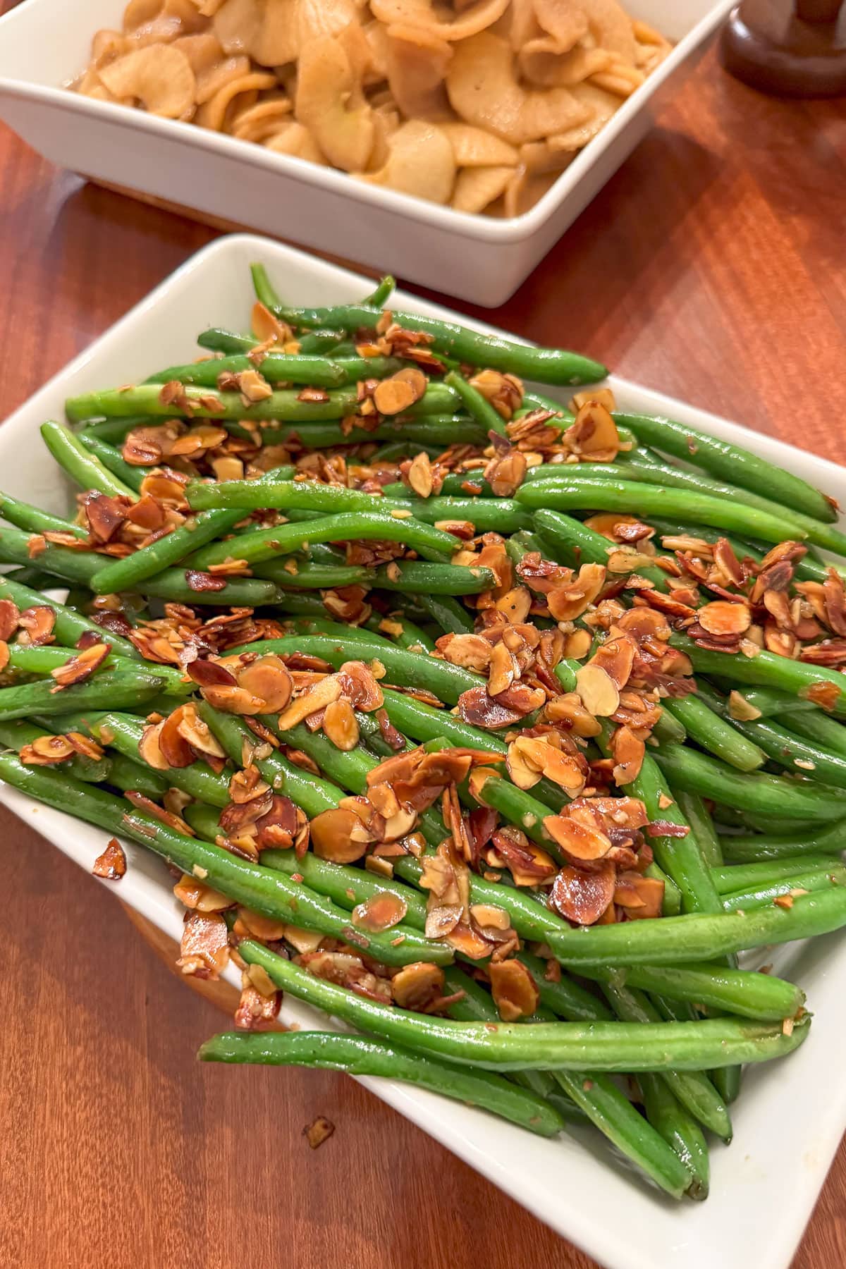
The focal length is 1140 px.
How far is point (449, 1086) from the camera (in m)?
0.248
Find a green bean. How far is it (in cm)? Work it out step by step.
Position in the image: (539, 1035)
Edge pixels: (242, 956), (790, 1051)
Apparent span = √((790 - 242)² + (1051 - 956)²) = 556 px
Real span ≈ 12.0 cm
Depth = focal length · real span / apparent span = 1140 · 12.0 / 556 = 24.6 cm
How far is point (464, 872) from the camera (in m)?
0.258
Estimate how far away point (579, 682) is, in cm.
26.9
